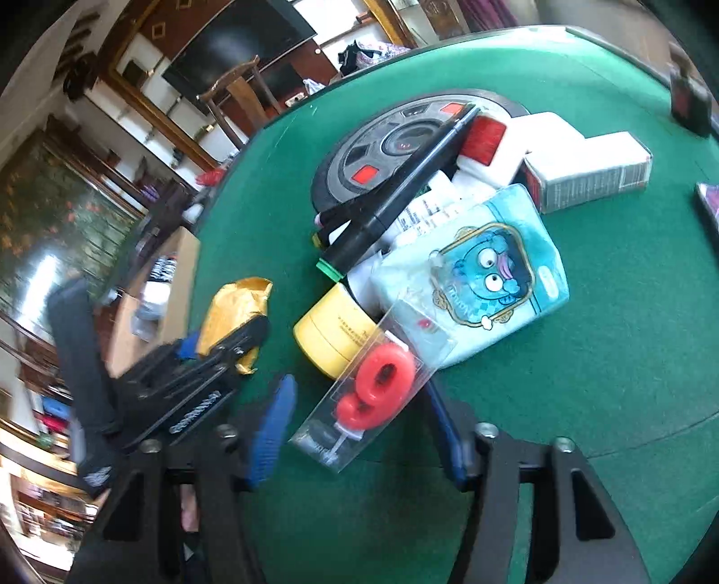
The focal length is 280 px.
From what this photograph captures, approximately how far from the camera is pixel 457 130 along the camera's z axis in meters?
0.13

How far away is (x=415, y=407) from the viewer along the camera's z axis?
12.3 cm

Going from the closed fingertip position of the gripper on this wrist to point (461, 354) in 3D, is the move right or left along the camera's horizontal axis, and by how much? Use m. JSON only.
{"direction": "right", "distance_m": 0.042}

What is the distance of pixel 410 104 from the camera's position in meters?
0.27

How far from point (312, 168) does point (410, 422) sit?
292mm

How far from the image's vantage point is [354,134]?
0.29 metres

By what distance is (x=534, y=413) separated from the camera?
93 millimetres

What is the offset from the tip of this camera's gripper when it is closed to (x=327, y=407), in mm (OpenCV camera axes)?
(-15, 10, -10)

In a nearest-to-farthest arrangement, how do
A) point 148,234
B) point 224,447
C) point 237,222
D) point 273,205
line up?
point 224,447 → point 273,205 → point 237,222 → point 148,234

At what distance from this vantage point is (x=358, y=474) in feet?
0.39

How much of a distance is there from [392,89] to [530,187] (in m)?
0.33

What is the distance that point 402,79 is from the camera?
1.085 ft

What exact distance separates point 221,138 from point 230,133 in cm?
194.4

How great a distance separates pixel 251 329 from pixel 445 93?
12.86 inches

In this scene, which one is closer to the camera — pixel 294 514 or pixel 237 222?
pixel 294 514

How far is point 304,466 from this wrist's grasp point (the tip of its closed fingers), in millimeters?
64

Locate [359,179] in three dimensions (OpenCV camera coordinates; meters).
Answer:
(0.002, -0.113, 0.233)

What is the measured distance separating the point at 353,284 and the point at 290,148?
1.204ft

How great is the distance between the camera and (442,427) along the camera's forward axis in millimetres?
81

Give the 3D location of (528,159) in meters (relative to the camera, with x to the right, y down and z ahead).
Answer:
(0.094, -0.080, 0.116)

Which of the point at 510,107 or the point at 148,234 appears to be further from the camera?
the point at 148,234

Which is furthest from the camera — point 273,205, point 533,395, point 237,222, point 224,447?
point 237,222

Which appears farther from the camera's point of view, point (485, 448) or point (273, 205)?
point (273, 205)

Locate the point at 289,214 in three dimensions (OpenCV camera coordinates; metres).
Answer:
(-0.070, -0.093, 0.271)

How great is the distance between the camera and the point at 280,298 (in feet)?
0.70

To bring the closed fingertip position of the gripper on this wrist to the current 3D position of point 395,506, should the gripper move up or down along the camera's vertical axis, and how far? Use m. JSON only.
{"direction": "down", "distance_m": 0.058}

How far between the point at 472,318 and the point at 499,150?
0.310 ft
